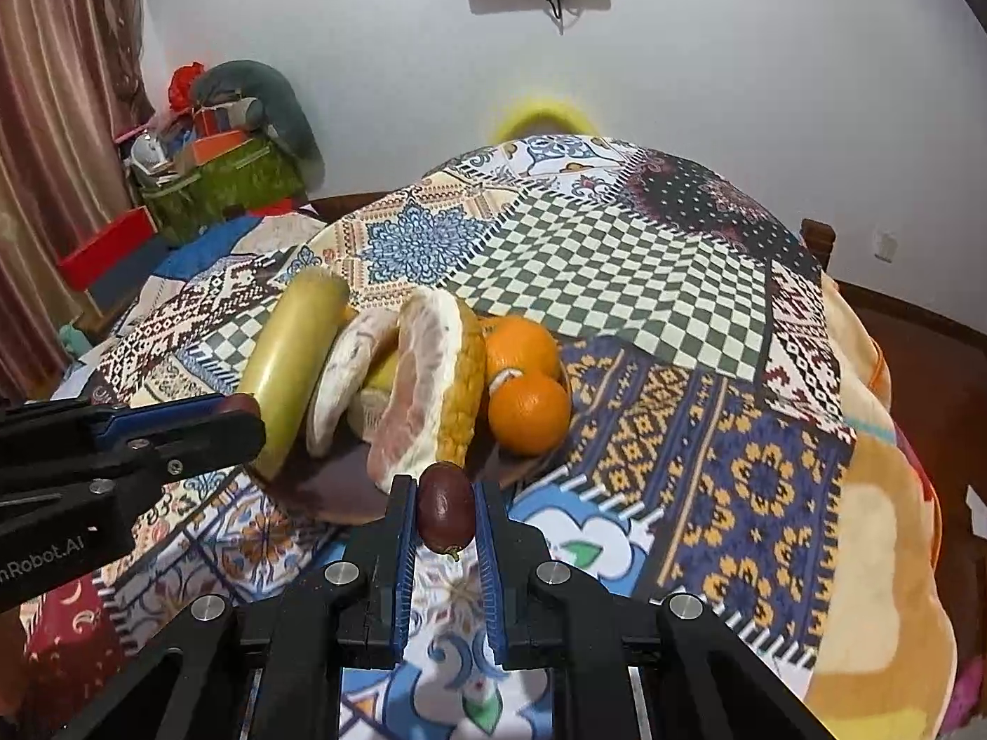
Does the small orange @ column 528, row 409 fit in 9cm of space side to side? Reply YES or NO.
YES
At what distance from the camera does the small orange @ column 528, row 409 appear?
183mm
